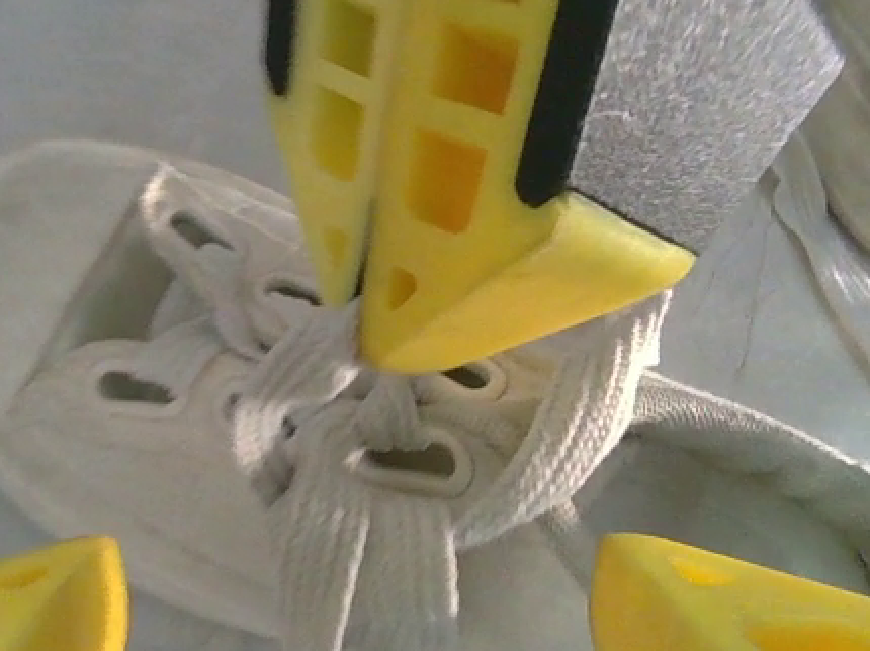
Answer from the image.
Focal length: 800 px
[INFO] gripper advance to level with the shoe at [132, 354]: 0.076 m.
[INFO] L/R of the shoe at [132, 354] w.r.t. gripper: Left.
